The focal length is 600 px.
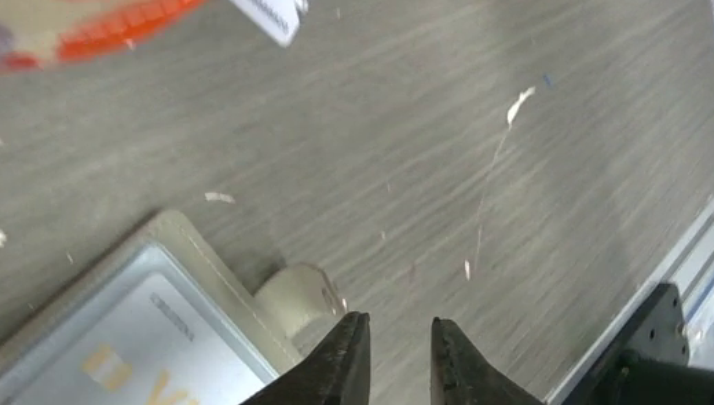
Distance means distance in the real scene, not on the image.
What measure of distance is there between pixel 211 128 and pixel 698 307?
16.10 inches

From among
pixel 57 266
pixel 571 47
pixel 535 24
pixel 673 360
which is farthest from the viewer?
pixel 673 360

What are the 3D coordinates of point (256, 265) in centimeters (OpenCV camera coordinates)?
(-3.3, 2.1, 20.2)

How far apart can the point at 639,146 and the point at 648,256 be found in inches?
2.96

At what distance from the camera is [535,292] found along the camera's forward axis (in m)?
0.303

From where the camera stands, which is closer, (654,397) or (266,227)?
(266,227)

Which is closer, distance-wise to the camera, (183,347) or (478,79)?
(183,347)

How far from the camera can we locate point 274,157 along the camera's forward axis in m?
0.208

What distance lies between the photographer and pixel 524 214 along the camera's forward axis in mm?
297

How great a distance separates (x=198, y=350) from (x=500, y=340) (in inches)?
6.30

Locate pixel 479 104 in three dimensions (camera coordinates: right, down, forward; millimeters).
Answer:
(57, -45, 277)

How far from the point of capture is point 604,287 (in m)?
0.349

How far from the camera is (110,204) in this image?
0.174 metres

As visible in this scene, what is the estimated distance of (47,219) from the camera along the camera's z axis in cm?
16.4

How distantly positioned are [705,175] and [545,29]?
23.5cm

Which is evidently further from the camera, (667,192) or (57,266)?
(667,192)

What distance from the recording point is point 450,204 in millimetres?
263

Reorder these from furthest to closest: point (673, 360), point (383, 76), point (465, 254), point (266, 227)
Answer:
point (673, 360) → point (465, 254) → point (383, 76) → point (266, 227)

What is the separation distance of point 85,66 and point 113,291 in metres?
0.062

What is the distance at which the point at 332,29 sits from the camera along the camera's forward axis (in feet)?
0.738

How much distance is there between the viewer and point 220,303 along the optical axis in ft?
0.610

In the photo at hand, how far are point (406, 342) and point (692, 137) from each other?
0.323 m

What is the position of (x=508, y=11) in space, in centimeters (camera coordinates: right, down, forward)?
(7.4, -9.2, 29.3)
